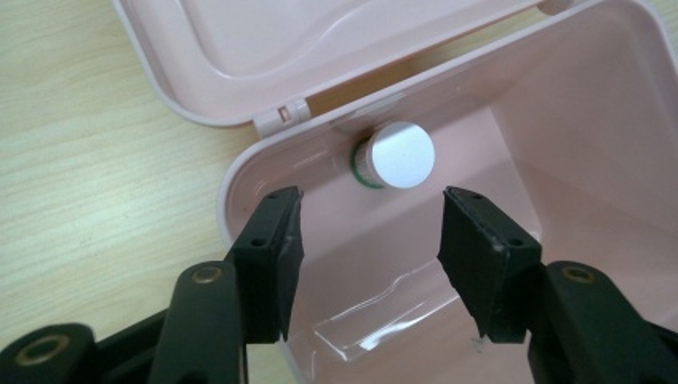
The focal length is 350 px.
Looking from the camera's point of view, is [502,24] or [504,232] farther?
[502,24]

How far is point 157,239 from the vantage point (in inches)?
9.04

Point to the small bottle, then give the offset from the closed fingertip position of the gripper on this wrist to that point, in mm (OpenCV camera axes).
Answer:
(395, 156), offset (24, -29, 92)

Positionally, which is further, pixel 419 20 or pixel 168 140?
pixel 168 140

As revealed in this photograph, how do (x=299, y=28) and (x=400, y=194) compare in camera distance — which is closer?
(x=299, y=28)

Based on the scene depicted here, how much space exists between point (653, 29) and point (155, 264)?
0.306 metres

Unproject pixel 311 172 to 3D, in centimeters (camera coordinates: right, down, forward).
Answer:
(-2.0, -1.4, 24.9)

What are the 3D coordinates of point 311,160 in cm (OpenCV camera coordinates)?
(-2.0, -2.2, 24.9)

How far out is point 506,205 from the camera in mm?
284

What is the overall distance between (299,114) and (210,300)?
0.076 metres

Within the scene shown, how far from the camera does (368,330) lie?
0.257 meters

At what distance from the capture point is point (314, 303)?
24.7 centimetres

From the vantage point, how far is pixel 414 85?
0.138 metres

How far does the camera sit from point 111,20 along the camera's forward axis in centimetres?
22.7

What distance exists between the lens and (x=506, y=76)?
25.1 cm

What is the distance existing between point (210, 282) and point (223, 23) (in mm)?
127

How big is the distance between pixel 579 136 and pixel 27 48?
35.5 centimetres

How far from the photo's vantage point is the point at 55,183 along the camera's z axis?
0.714 ft
